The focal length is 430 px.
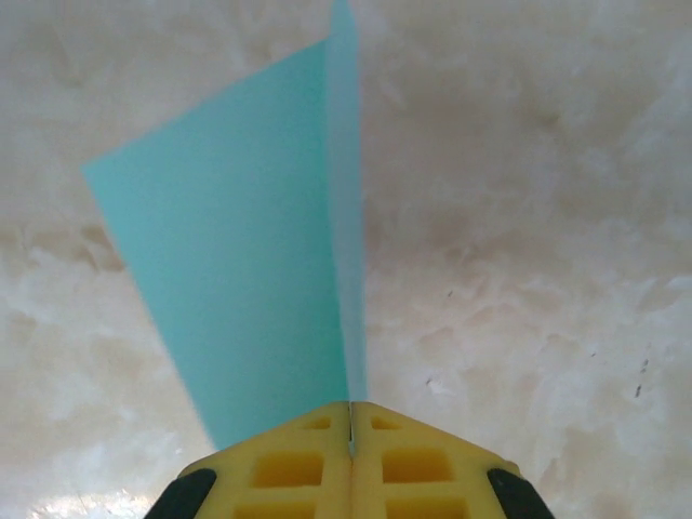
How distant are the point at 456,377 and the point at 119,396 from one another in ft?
0.520

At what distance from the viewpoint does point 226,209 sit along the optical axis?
20.1 centimetres

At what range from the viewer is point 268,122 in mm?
205

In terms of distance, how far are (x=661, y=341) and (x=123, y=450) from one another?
0.916 ft

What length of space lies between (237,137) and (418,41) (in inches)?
4.16

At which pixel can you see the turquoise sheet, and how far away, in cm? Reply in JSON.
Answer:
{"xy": [260, 249], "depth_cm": 20.3}

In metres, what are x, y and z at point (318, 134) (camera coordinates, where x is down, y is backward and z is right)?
(-0.064, -0.209, -0.014)

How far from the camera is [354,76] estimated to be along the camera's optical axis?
0.212 meters

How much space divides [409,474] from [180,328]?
0.150 metres

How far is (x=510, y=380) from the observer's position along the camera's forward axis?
0.712ft

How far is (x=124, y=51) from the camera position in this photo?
0.195 m

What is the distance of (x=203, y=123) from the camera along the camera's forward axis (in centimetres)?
20.0

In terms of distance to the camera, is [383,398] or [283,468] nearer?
[283,468]

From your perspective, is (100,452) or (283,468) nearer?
(283,468)

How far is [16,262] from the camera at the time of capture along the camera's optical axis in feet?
0.605

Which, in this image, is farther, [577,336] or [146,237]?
[577,336]

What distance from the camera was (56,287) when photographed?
18.6 cm

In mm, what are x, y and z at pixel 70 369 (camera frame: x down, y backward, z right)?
(46, -186, -122)
